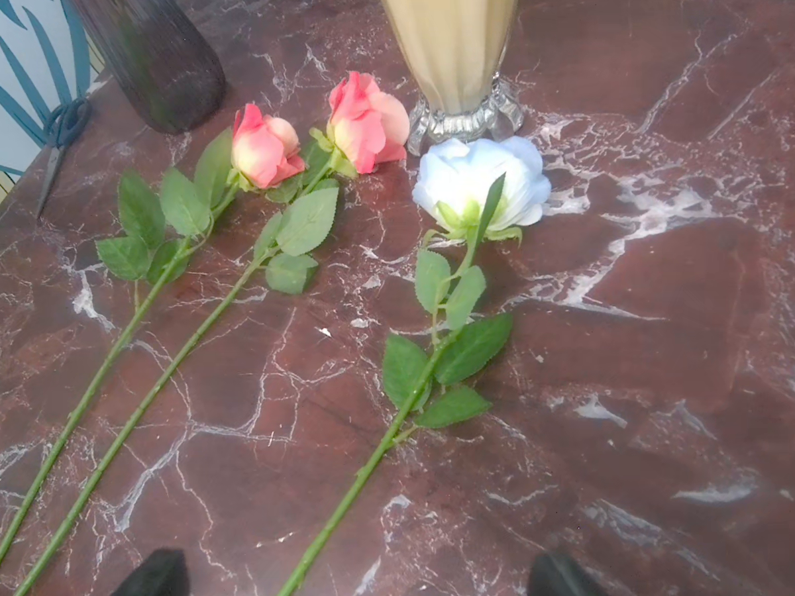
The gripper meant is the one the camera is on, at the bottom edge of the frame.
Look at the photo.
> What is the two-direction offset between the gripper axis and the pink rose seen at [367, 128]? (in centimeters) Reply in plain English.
Aligning the claw with the pink rose seen at [367, 128] in the tool frame takes 0.7 centimeters right and 5.5 centimeters up.
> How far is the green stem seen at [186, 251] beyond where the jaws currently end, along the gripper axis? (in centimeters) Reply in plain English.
The approach-axis offset between the TCP and the green stem seen at [186, 251] is 30.1 centimeters.
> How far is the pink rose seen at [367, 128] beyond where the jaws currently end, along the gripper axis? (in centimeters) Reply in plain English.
The approach-axis offset between the TCP and the pink rose seen at [367, 128] is 30.6 centimeters.
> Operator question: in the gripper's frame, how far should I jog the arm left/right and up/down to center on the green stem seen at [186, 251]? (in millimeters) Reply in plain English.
To line the gripper up with the green stem seen at [186, 251] in its own frame, it should move 146 millimeters left and 37 millimeters down.
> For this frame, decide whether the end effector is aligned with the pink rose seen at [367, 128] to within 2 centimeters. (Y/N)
N
